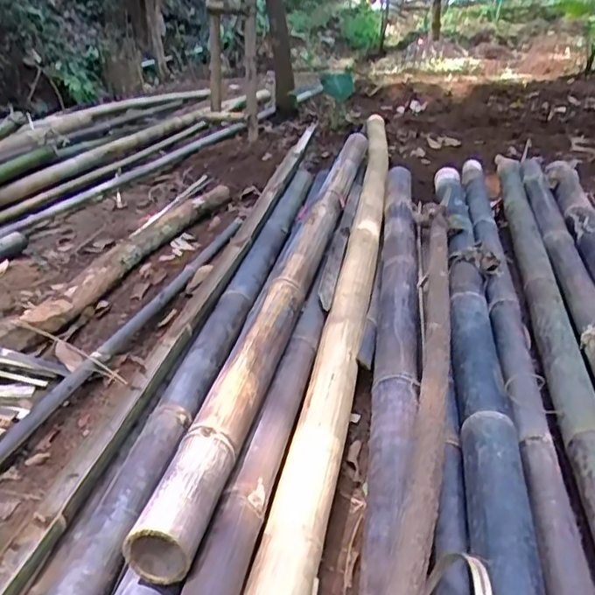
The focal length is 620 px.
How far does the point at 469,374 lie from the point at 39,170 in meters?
1.989

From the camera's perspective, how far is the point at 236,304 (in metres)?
1.342

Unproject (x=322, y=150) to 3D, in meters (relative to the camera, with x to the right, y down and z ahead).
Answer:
(0.108, -0.635, 2.693)

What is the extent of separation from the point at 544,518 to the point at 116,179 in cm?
227.3

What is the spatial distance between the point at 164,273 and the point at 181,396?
0.669 metres

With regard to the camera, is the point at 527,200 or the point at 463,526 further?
the point at 527,200

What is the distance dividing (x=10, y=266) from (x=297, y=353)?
107.8 cm

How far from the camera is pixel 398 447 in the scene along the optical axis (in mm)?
934

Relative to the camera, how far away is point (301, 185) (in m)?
1.904

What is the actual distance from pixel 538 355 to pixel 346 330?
373mm

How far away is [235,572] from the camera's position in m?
0.731

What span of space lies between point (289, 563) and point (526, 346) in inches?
26.51

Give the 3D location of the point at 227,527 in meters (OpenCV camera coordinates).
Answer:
(-0.087, 0.288, 0.781)

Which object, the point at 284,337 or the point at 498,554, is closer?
the point at 498,554

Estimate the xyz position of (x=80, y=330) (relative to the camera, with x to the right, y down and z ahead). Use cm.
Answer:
(-49.7, 7.5, 142.8)

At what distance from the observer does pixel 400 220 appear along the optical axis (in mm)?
1619

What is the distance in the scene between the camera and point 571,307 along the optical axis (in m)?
1.286

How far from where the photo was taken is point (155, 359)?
1.157 meters

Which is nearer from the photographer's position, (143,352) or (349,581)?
(349,581)

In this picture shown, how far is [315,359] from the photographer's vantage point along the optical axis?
115.7 centimetres

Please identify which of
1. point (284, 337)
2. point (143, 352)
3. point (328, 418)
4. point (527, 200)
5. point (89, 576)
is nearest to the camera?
point (89, 576)

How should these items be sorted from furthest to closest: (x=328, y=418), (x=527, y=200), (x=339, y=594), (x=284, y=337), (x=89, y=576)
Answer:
(x=527, y=200) → (x=284, y=337) → (x=328, y=418) → (x=339, y=594) → (x=89, y=576)

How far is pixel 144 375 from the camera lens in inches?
44.03
